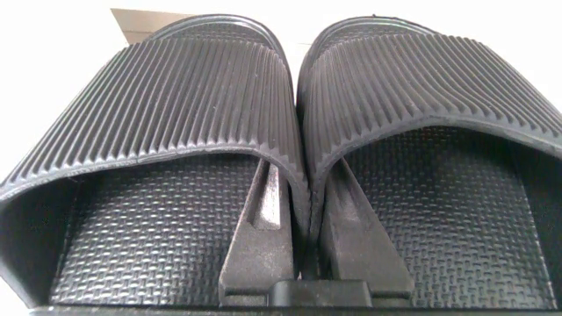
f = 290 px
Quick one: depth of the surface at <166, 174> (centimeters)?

10.7 cm

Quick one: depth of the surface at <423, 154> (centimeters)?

11.9 cm

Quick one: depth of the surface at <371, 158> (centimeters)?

11.8 cm

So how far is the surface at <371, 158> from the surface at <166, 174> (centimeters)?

8.1 cm

